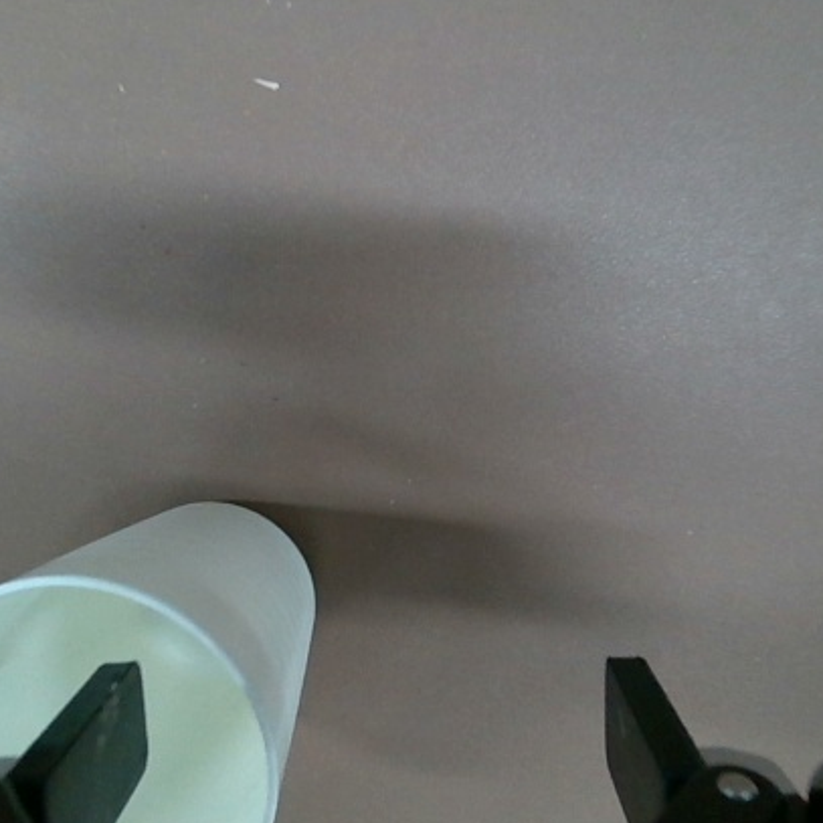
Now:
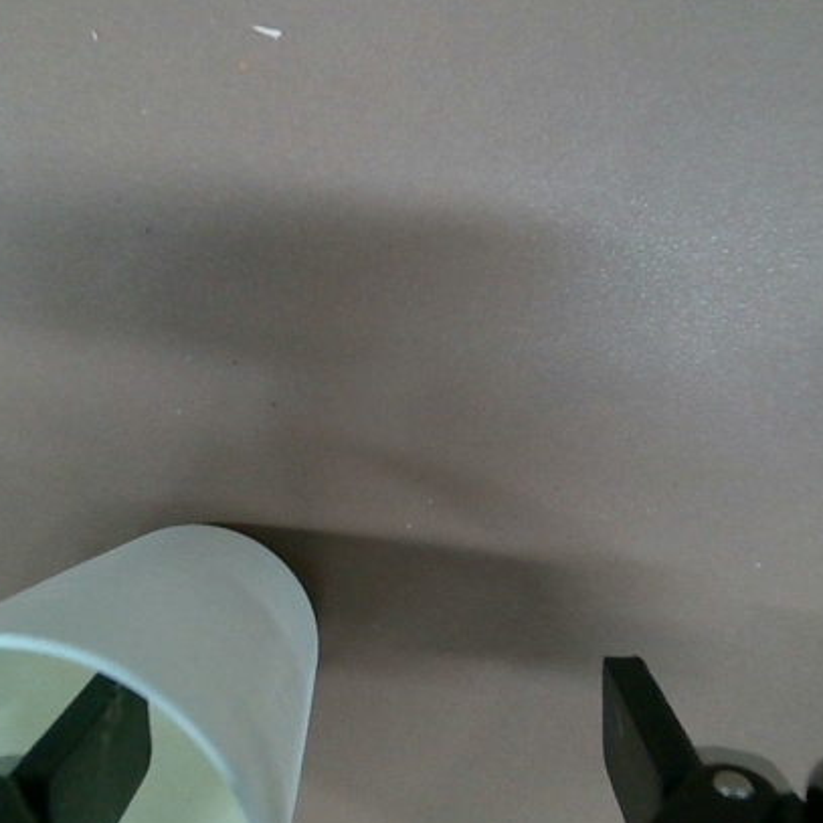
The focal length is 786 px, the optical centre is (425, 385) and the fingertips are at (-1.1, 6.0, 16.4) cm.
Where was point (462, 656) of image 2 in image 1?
[441, 610]
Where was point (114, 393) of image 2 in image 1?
[139, 390]
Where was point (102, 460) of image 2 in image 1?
[129, 447]
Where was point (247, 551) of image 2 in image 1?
[254, 526]
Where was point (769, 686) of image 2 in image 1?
[702, 636]
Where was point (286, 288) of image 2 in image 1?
[286, 299]
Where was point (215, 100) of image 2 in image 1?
[224, 141]
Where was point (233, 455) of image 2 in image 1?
[242, 443]
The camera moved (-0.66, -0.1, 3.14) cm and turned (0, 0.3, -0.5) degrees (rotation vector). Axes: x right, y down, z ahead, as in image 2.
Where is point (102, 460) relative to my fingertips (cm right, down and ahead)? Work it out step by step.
Same point in image 1: (129, 447)
Lens distortion: small
Corrected for the turn = (129, 447) rotated by (0, -0.3, 0.5) degrees = (124, 445)
Parallax in x = 124 - 102 = 22 px
Pixels from centre = 124 - 425 = -301 px
Depth = (focal length · move right - pixels from centre · move ahead) / parallax = (786 · (-0.66) - (-301) · 3.14) / 22 = (-518.76 - (-945.14)) / 22 = 426.38 / 22 = 19.4 cm
Right of the camera = (x - centre x) · depth / focal length = (102 - 425) · 19.4 / 786 = -8.0 cm
Down from the camera = (y - centre y) · depth / focal length = (460 - 385) · 19.4 / 786 = 1.9 cm
Offset = (right, down, depth) - fingertips = (-8.0, 1.9, 19.4) - (-1.1, 6.0, 16.4) = (-6.9, -4.1, 3.0) cm
Between the fingers? no
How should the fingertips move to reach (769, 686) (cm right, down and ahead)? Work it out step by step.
Same point in image 1: (702, 636)
Lens distortion: small
Corrected for the turn = (702, 636) rotated by (0, -0.3, 0.5) degrees = (695, 638)
Parallax in x = 695 - 769 = -74 px
Pixels from centre = 695 - 425 = 270 px
Depth = (focal length · move right - pixels from centre · move ahead) / parallax = (786 · (-0.66) - 270 · 3.14) / (-74) = (-518.76 - 847.8) / (-74) = -1366.56 / (-74) = 18.5 cm
Right of the camera ≈ 8.2 cm
Down from the camera ≈ 7.2 cm
Offset = (right, down, depth) - fingertips = (8.2, 7.2, 18.5) - (-1.1, 6.0, 16.4) = (9.3, 1.2, 2.1) cm
Between the fingers? no
